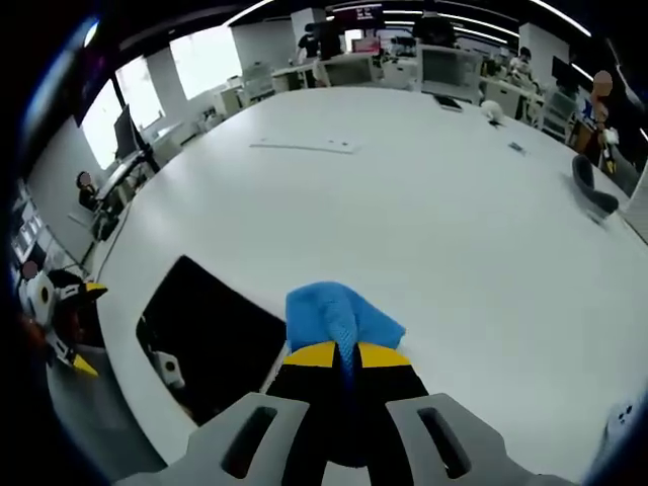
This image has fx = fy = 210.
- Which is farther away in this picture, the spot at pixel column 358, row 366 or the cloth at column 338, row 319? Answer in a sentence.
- Between the cloth at column 338, row 319 and the spot at pixel column 358, row 366, the one that lies farther from the camera is the cloth at column 338, row 319.
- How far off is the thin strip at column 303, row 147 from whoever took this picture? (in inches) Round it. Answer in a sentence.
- The thin strip at column 303, row 147 is at a depth of 16 in.
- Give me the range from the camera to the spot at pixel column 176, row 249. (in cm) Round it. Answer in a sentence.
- The camera is separated from the spot at pixel column 176, row 249 by 29 cm.
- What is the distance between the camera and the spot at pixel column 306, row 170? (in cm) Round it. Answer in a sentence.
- In camera coordinates, the spot at pixel column 306, row 170 has a depth of 35 cm.
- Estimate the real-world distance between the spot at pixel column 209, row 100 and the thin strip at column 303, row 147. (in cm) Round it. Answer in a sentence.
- The estimated distance from the thin strip at column 303, row 147 to the spot at pixel column 209, row 100 is 533 cm.
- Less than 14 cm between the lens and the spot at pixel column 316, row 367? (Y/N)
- Y
